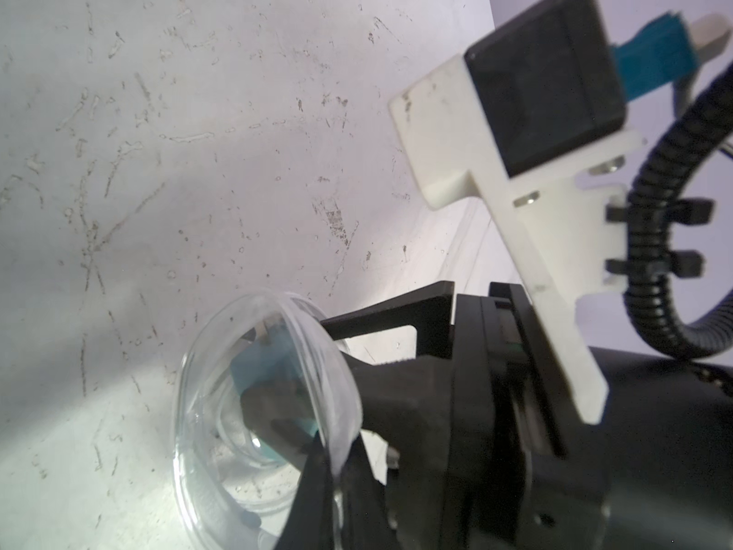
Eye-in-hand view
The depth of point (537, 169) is 3.0 inches.
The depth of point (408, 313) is 5.6 inches.
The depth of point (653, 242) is 3.3 inches.
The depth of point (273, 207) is 6.7 inches.
